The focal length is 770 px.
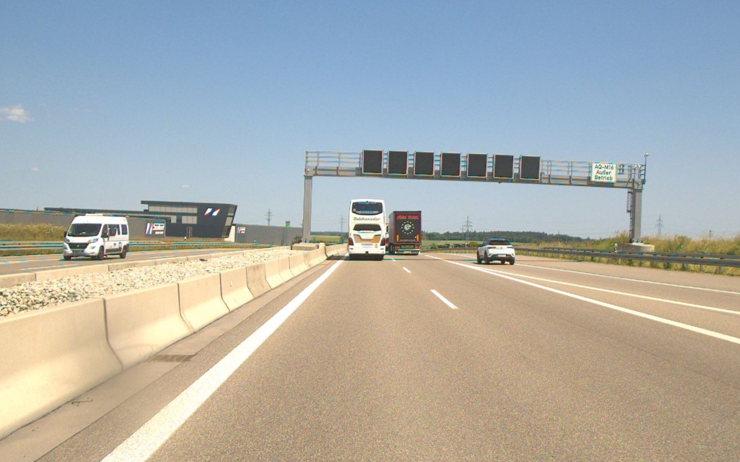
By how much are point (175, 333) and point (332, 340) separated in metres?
2.29

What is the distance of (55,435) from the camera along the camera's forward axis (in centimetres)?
596

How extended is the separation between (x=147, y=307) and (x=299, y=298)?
28.0 feet

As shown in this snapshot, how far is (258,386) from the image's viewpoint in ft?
25.8

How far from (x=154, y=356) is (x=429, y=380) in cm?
369

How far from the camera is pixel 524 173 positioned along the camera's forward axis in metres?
54.1

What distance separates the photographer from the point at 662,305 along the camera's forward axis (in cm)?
1765

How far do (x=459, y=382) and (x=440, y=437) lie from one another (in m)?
2.31

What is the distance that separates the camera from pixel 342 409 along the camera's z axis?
680 centimetres

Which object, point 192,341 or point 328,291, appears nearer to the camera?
point 192,341

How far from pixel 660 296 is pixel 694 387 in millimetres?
13272

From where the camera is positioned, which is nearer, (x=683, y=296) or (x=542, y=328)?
(x=542, y=328)

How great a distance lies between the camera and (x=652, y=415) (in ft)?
21.5

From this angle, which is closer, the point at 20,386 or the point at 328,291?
the point at 20,386

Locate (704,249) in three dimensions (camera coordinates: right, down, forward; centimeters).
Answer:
(1933, 102, 4406)

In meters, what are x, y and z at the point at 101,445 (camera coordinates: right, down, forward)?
(-1.95, 1.49, 5.64)

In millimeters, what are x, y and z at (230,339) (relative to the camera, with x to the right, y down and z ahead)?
(-2052, 1526, 11332)

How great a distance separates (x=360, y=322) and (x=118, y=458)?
8.71 metres

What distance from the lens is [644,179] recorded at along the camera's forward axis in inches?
2137

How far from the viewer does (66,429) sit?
6.12 m

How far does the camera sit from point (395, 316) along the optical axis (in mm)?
14709

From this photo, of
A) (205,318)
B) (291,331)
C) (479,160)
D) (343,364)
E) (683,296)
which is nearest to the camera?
(343,364)

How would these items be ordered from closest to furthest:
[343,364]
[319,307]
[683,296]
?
[343,364] → [319,307] → [683,296]
